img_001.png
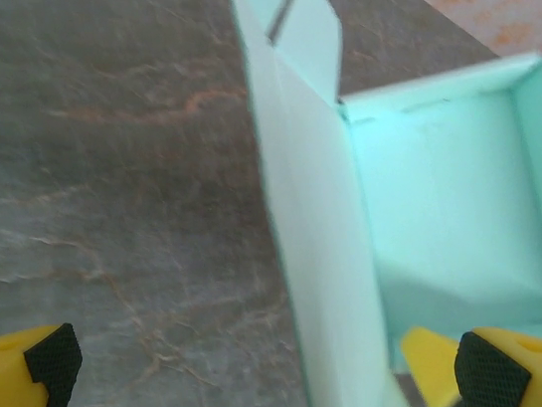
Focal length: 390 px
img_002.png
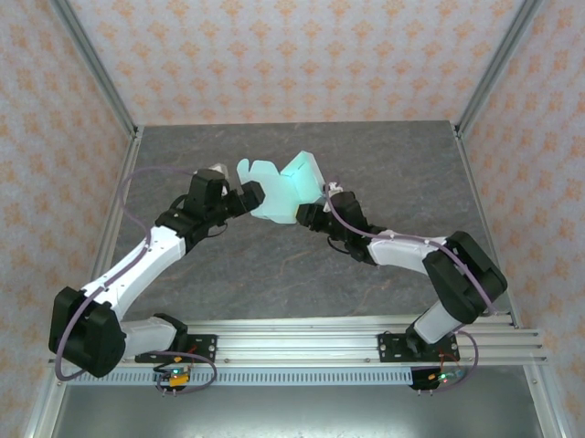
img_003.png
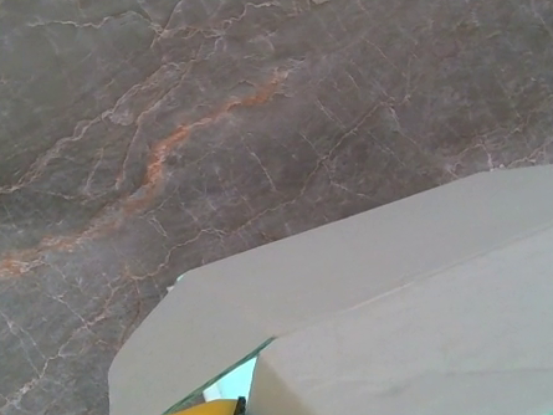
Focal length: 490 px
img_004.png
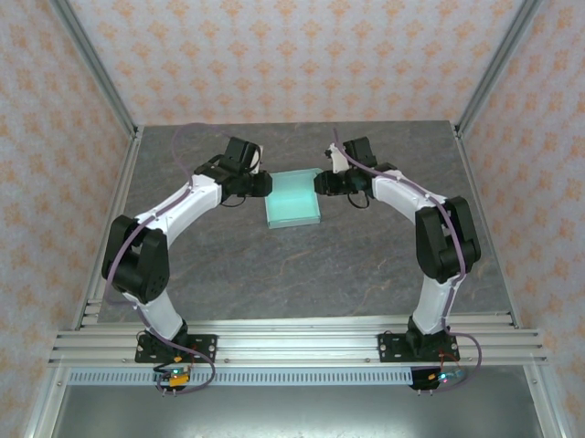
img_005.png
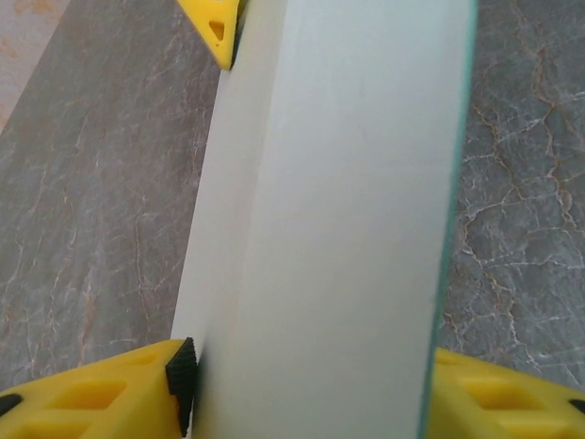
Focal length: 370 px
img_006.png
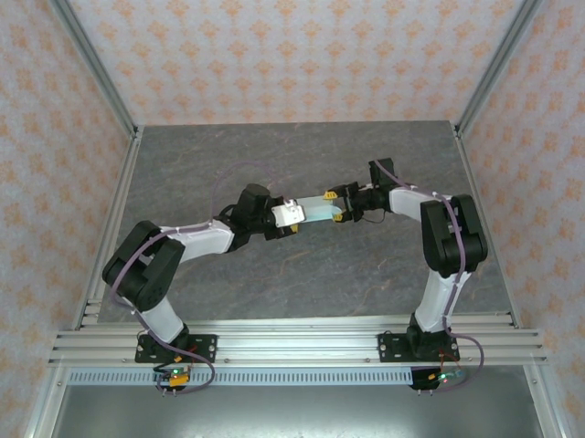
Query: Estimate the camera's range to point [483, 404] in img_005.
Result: Approximately 7.1cm
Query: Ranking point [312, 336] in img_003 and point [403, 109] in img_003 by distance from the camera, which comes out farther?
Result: Point [403, 109] in img_003
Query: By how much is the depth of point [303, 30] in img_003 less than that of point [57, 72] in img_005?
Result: 12.4cm
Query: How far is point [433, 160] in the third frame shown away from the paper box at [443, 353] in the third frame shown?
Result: Approximately 21.3cm
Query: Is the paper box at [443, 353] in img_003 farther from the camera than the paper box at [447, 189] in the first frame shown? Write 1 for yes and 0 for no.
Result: 0
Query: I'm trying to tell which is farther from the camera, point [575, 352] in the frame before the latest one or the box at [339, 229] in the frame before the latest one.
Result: Point [575, 352] in the frame before the latest one
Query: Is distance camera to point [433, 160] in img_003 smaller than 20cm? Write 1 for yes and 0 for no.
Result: 0
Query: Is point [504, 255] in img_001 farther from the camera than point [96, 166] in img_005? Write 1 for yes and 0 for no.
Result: 0
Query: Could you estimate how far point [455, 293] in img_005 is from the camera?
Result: Approximately 14.8cm
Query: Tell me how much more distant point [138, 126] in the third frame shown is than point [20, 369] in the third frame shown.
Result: Approximately 3.3cm
